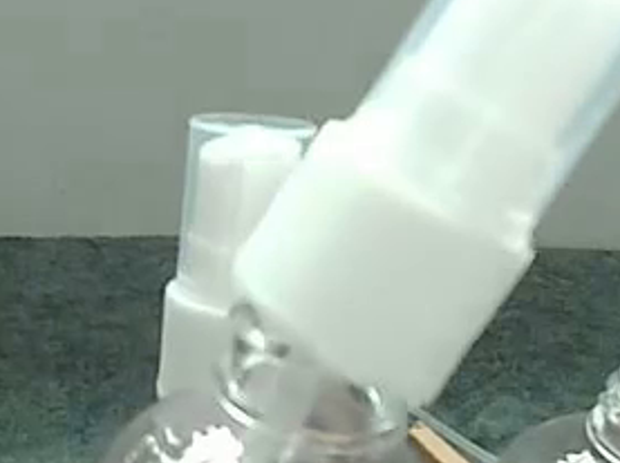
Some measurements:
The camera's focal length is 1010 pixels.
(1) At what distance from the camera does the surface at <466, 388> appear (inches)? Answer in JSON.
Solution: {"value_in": 13.7}
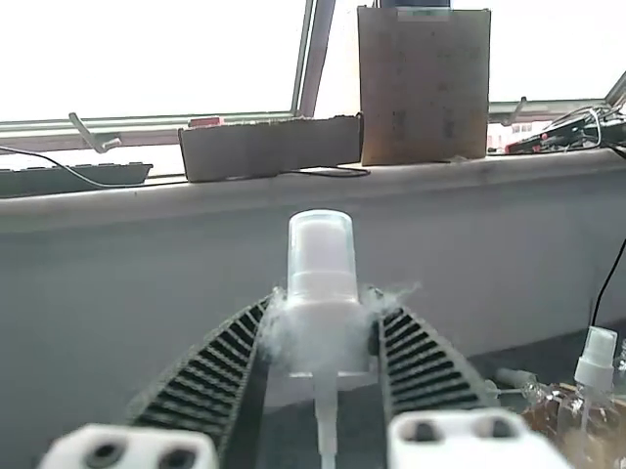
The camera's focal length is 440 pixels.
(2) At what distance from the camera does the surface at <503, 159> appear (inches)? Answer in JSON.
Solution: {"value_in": 22.9}
